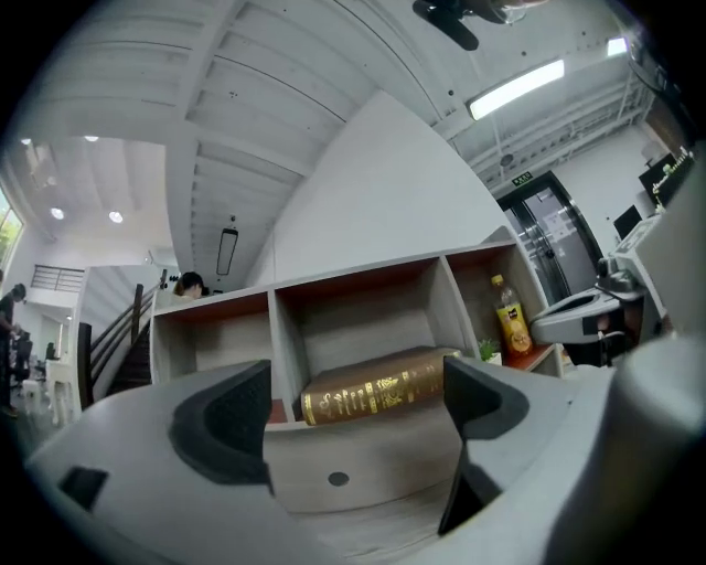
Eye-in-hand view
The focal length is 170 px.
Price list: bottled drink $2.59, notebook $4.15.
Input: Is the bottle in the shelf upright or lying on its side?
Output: The bottle is standing upright.
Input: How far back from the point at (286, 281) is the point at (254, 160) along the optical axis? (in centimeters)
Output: 103.3 cm farther.
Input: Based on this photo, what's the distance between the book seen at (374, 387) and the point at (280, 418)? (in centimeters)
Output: Approximately 16.5 cm.
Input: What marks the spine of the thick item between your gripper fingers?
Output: Gold lettering and ornate designs
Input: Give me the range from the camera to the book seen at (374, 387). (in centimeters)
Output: Estimated at 18.3 cm.
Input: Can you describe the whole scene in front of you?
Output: You are facing a wooden shelf unit with several compartments in a bright, white-walled room. A thick brown book is between your gripper fingers, and a yellow-labelled bottle and a small plant are on the right of the shelf. In the background there are stairs, people, a dark-framed door and ceiling lights.
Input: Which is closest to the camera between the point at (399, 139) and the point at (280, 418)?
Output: Looks like the point at (280, 418).
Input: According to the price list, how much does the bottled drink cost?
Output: $2.59
